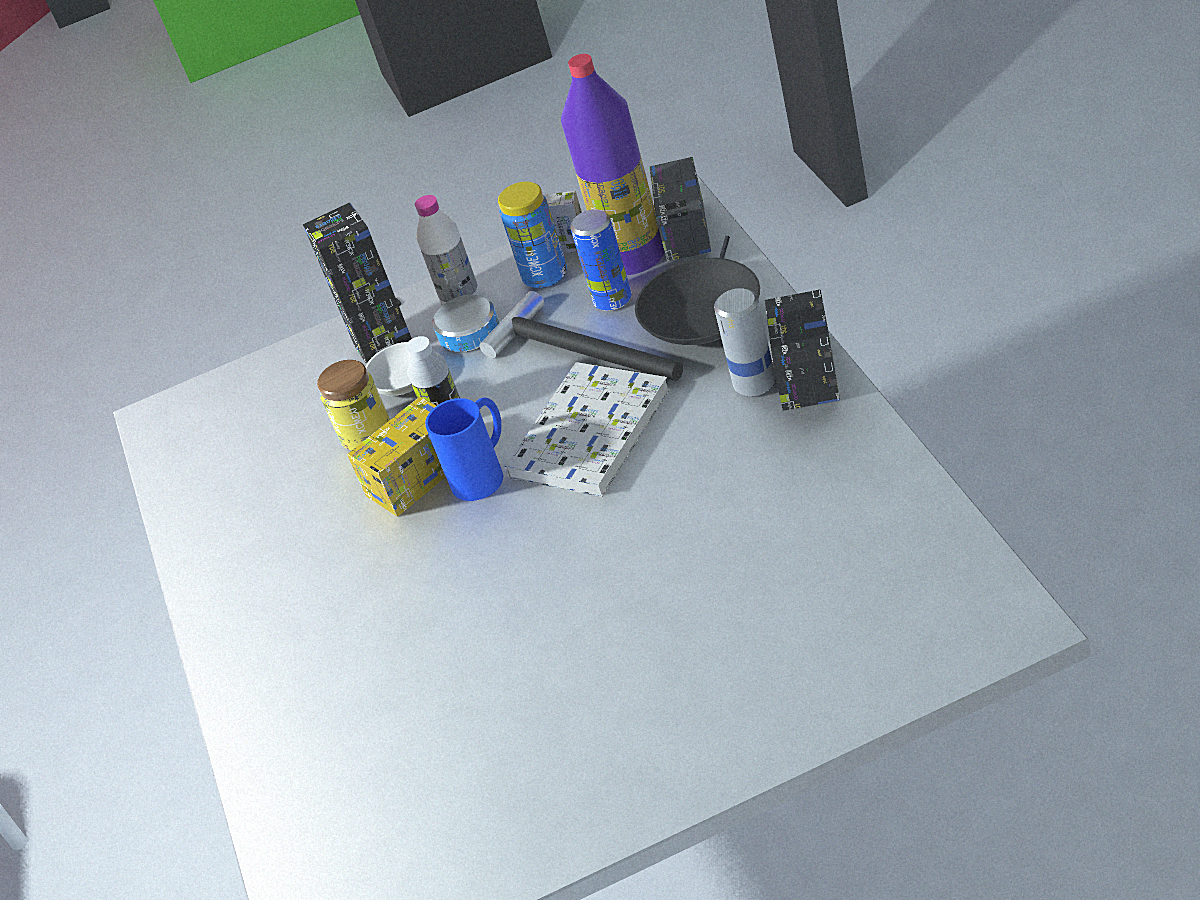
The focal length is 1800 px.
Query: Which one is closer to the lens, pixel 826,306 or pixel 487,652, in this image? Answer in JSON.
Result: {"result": "pixel 487,652"}
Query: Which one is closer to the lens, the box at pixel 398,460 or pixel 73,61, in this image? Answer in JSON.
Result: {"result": "box at pixel 398,460"}
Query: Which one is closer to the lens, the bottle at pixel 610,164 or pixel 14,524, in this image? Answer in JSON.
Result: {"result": "bottle at pixel 610,164"}
